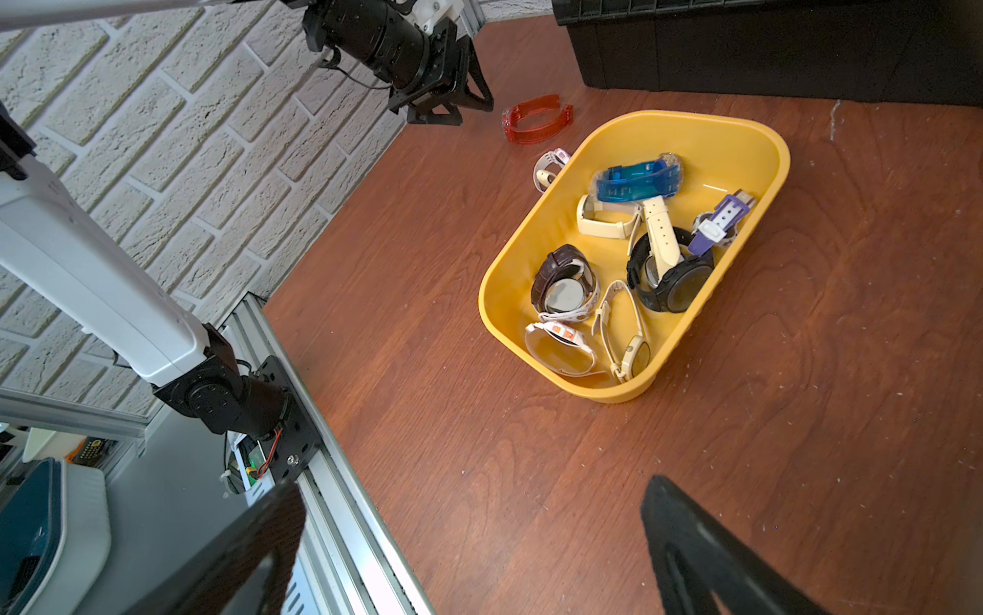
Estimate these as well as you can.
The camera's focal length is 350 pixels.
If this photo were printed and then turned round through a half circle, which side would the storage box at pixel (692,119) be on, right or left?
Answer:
left
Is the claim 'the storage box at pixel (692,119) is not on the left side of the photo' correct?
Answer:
yes
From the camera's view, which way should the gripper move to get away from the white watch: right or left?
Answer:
left
